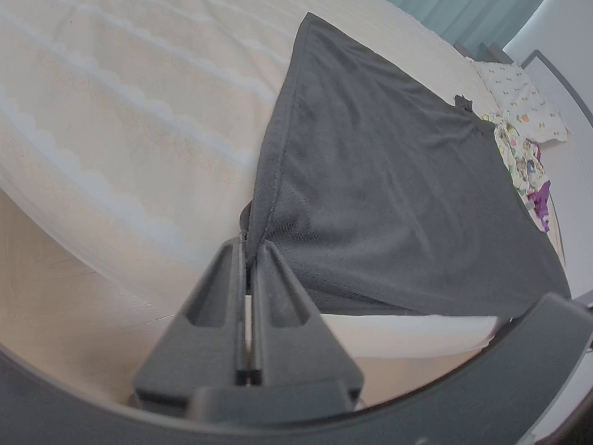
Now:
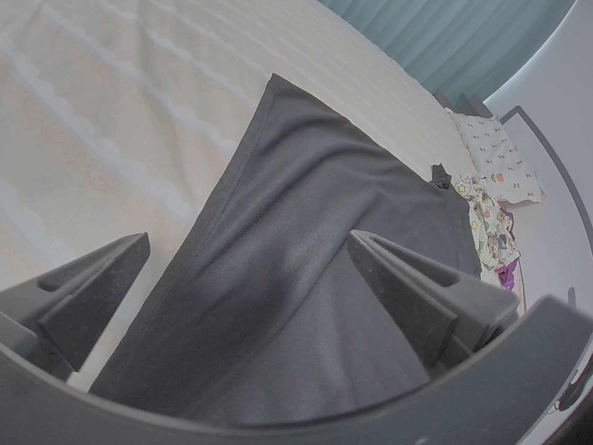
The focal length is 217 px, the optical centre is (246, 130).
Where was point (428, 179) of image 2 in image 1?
[451, 103]
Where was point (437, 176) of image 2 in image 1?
[459, 104]
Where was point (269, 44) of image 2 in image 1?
[296, 0]
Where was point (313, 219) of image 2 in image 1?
[359, 107]
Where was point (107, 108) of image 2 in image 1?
[195, 40]
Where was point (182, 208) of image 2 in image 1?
[267, 94]
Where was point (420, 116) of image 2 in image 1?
[440, 59]
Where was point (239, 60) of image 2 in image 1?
[277, 11]
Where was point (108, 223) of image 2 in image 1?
[219, 102]
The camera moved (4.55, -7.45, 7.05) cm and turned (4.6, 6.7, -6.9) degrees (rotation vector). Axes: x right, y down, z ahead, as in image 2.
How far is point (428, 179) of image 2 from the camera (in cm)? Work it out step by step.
Same point in image 1: (451, 103)
Lens distortion: too large to triangulate
Estimated depth ≈ 38.1 cm
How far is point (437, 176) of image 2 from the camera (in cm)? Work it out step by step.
Same point in image 1: (459, 104)
Lens distortion: too large to triangulate
Estimated depth ≈ 40.0 cm
